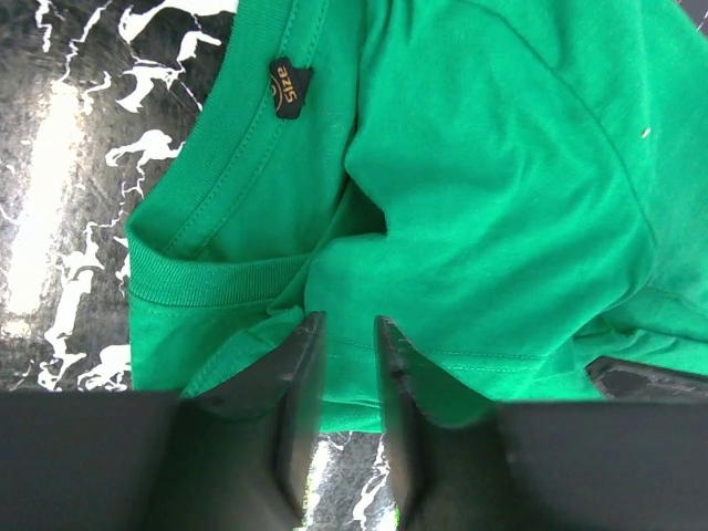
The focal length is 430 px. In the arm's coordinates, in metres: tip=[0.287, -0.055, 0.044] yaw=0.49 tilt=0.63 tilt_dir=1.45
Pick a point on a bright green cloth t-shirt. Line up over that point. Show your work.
Bright green cloth t-shirt: at (485, 179)
Where the gripper would land: (332, 305)
Offset right in the picture: about 0.064 m
Offset up in the picture: about 0.044 m
Picture right, in the arm's axes = (cos(yaw), sin(yaw)) = (cos(0.49), sin(0.49)) = (0.882, 0.471)
Picture up, in the arm's axes = (-sin(yaw), cos(yaw)) = (-0.471, 0.882)
Move = offset right * picture right + offset up * picture up = 0.064 * (0.882, 0.471) + 0.044 * (-0.471, 0.882) = (0.036, 0.069) m
New position = tip + move = (0.287, -0.055) + (0.036, 0.069) = (0.323, 0.014) m
Distance to move = sqrt(0.036^2 + 0.069^2) = 0.078 m
Lined up to begin with (within 0.02 m)? 0.078 >= 0.02, so no
